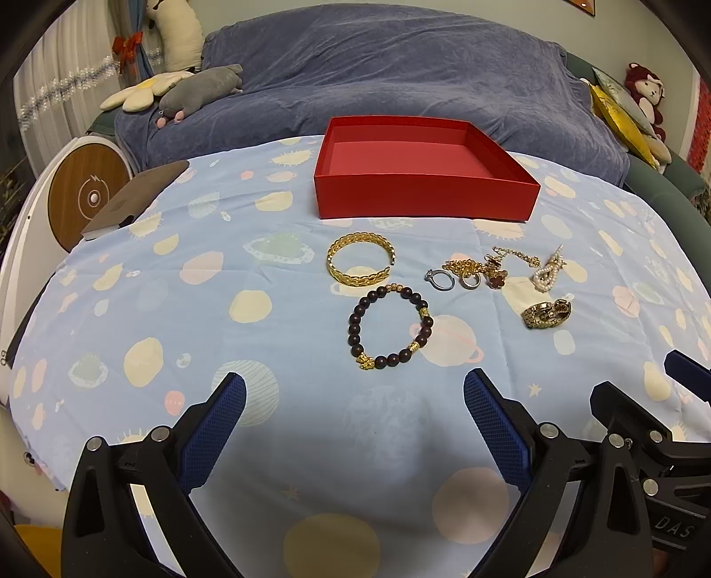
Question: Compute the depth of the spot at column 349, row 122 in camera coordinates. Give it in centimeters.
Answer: Roughly 39.0 centimeters.

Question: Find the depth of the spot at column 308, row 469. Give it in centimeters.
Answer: 13.1 centimeters.

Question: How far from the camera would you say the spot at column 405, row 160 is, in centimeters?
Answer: Roughly 36.4 centimeters from the viewpoint.

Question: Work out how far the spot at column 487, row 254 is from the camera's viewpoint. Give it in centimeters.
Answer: Roughly 23.6 centimeters from the viewpoint.

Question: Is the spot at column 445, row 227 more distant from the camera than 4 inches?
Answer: Yes.

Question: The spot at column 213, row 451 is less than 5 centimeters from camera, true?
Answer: No.

